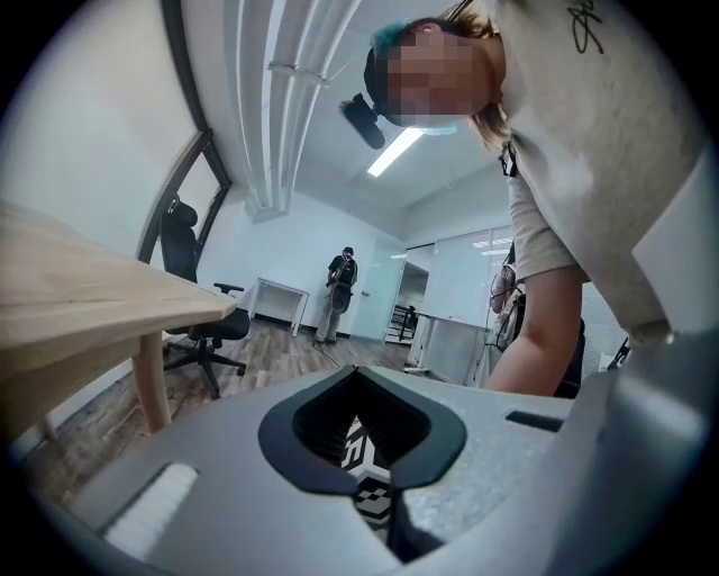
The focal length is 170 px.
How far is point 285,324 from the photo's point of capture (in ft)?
9.516

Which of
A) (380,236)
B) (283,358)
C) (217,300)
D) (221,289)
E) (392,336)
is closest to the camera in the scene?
(217,300)

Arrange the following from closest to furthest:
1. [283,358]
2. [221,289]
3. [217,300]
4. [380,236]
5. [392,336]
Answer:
[217,300], [221,289], [283,358], [380,236], [392,336]

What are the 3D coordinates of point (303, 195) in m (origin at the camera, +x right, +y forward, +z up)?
(-1.029, 3.003, 1.707)

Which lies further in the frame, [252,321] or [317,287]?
[317,287]

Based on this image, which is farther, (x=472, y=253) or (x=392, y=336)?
(x=392, y=336)

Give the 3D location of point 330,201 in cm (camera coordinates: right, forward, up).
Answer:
(-52.8, 323.5, 164.9)

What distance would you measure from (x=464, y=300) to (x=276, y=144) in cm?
303.1

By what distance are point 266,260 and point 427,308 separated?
295.7cm

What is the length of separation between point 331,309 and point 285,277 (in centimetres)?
105.2

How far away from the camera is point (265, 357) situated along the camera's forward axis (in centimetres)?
150.9

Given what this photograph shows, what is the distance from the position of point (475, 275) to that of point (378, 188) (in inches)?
105.86

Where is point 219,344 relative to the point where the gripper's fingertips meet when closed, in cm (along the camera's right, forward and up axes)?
(-94.1, 81.8, -37.0)

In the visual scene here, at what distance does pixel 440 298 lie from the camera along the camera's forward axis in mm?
2674

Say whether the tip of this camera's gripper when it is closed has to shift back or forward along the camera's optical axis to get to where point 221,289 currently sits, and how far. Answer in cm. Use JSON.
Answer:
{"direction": "forward", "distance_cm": 102.0}

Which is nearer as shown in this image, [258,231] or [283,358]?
[283,358]

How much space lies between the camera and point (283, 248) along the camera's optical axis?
2.862m

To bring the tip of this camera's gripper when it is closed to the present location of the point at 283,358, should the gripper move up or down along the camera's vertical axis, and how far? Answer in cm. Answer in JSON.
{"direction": "down", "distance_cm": 74.9}

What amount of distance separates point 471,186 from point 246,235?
13.531 feet

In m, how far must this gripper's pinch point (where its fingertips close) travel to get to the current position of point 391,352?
3.394

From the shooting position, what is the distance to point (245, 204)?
1.842 meters

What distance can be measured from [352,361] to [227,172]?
9.206 ft

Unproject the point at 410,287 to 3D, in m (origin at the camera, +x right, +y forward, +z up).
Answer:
(1.346, 4.110, -0.117)

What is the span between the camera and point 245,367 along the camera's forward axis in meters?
1.076

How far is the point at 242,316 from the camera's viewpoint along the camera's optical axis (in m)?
1.088

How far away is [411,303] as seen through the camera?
13.575 ft

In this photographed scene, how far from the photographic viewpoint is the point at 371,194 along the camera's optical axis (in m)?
3.586
